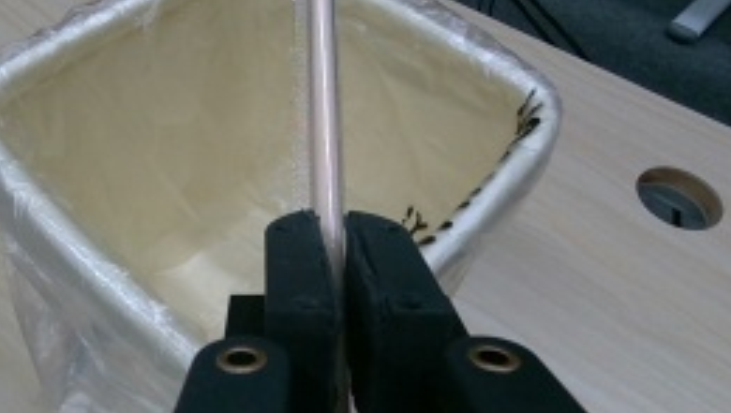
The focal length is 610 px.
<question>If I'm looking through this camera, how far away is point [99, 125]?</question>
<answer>~24.0 cm</answer>
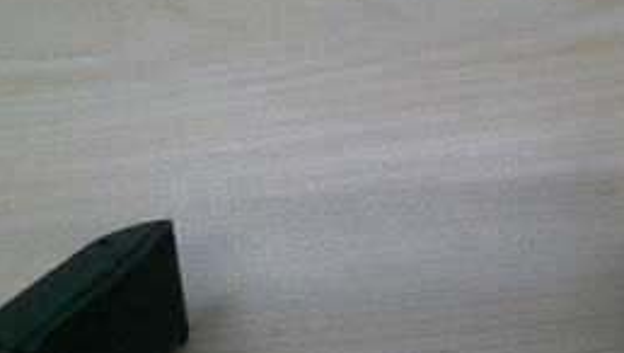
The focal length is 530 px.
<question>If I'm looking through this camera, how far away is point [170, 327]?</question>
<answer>~8.6 cm</answer>
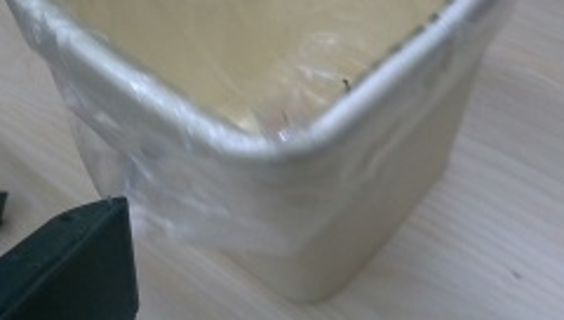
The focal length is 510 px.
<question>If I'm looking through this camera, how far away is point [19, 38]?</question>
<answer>~41.7 cm</answer>
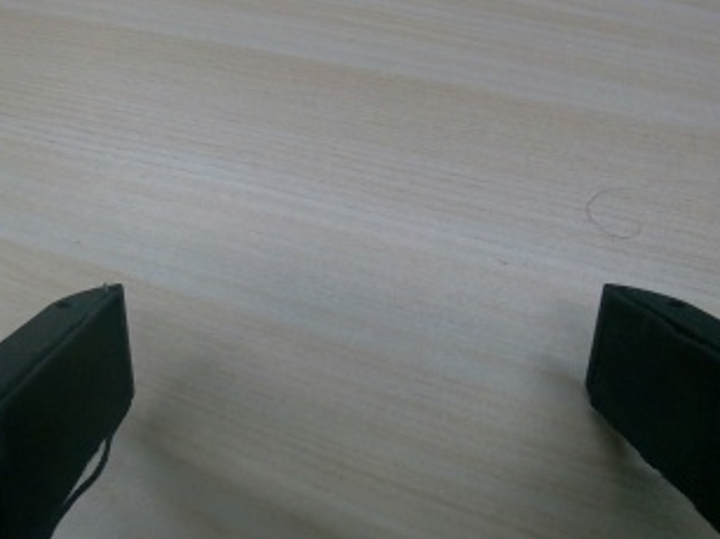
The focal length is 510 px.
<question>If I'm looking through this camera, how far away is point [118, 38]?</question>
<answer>~15.5 cm</answer>
